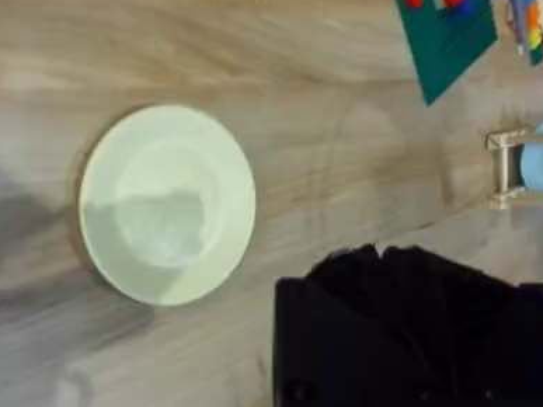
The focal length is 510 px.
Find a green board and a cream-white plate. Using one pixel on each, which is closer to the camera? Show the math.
Green board: at (449, 38), depth ~ 49.0 cm
Cream-white plate: at (169, 202), depth ~ 29.4 cm
Compare the depths: 29.4 < 49.0
Closer: cream-white plate
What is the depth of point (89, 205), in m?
0.260
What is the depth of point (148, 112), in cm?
27.8
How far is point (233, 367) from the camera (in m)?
0.339
